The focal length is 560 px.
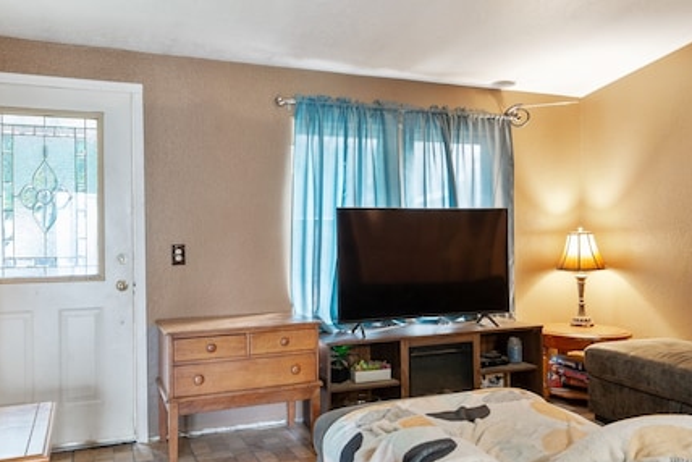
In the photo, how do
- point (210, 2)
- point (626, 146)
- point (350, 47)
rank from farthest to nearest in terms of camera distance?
1. point (626, 146)
2. point (350, 47)
3. point (210, 2)

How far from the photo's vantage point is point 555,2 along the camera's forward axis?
287 cm

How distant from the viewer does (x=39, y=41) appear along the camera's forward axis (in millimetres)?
3277

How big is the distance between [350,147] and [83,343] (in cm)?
205

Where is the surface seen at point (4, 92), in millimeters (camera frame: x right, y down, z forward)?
(-1871, -750, 3188)

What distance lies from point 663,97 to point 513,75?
1.01 meters

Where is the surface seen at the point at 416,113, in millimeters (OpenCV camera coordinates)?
(500, -820, 4027)

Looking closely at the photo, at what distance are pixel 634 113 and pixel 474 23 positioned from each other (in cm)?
170

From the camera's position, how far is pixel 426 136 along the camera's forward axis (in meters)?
4.03

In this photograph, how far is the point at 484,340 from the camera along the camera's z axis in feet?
13.1

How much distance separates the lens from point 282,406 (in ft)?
12.0

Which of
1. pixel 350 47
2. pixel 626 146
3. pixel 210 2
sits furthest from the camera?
pixel 626 146

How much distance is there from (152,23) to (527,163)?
111 inches

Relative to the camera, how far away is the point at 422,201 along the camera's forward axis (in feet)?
13.2

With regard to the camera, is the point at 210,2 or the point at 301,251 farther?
the point at 301,251

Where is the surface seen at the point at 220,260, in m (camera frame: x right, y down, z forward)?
(-0.79, 0.19, 3.56)

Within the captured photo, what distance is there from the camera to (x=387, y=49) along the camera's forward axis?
346 cm

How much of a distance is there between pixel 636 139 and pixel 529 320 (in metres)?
1.53

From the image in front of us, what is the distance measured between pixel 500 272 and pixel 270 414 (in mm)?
1843

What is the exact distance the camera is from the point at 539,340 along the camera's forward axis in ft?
12.7

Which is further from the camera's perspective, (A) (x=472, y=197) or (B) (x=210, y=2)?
(A) (x=472, y=197)

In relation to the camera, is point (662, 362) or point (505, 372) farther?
point (505, 372)

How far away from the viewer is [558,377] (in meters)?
4.02
